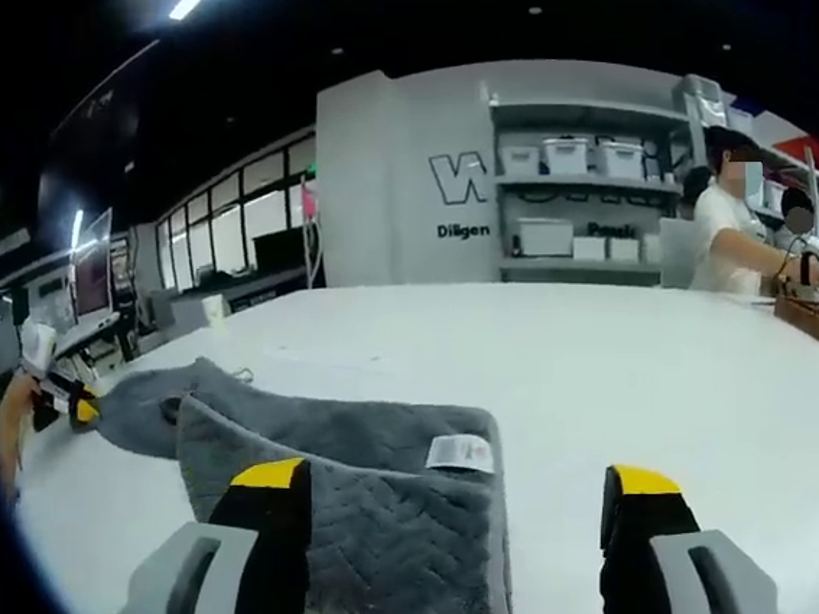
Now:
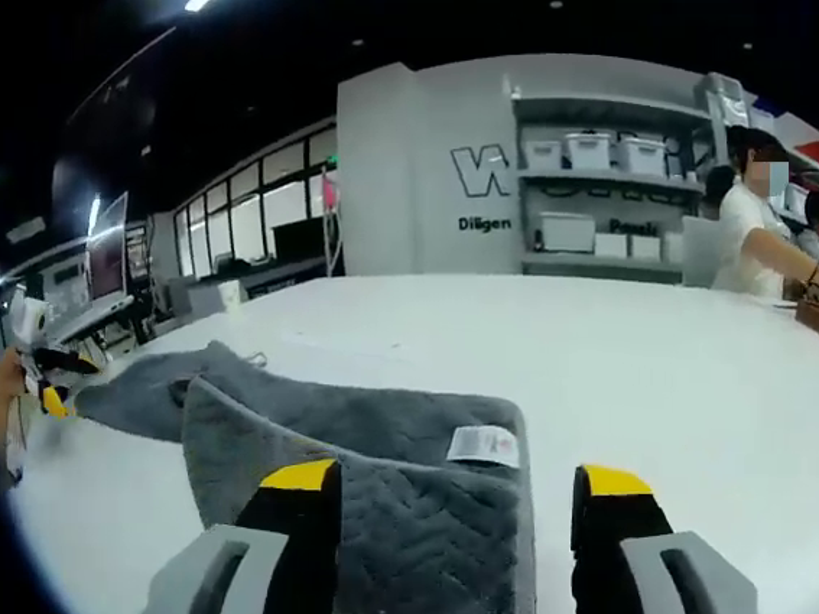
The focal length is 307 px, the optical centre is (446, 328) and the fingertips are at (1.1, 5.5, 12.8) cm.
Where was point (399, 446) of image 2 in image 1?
[382, 457]
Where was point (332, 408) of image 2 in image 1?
[317, 421]
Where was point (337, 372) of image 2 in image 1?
[319, 385]
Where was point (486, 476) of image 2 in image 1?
[461, 481]
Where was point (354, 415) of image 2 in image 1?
[338, 428]
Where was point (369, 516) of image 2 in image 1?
[356, 522]
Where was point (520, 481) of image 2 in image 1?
[494, 485]
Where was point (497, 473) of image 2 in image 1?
[472, 478]
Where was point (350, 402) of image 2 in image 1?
[333, 415]
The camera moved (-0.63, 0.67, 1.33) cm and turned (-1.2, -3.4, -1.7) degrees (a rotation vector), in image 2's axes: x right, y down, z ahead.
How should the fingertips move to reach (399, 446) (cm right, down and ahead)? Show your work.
In image 1: (382, 457)
Lens distortion: small
With the camera's turn undone = (382, 457) rotated by (1.2, 3.4, 1.7) degrees = (398, 447)
Parallax in x = 398 - 399 = -1 px, too small to triangulate
Depth by eye ≈ 21.5 cm
Right of the camera ≈ -3.5 cm
Down from the camera ≈ 8.8 cm
Offset = (right, down, depth) - fingertips = (-3.5, 8.8, 21.5) - (1.1, 5.5, 12.8) = (-4.6, 3.3, 8.7) cm
Between the fingers? no
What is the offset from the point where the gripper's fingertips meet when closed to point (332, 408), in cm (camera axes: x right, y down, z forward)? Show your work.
In image 1: (317, 421)
Lens distortion: small
With the camera's turn undone = (317, 421) rotated by (1.2, 3.4, 1.7) degrees = (336, 409)
Parallax in x = 336 - 332 = 4 px, too small to triangulate
Depth by eye ≈ 26.4 cm
Right of the camera ≈ -10.5 cm
Down from the camera ≈ 7.4 cm
Offset = (right, down, depth) - fingertips = (-10.5, 7.4, 26.4) - (1.1, 5.5, 12.8) = (-11.6, 1.9, 13.6) cm
Between the fingers? no
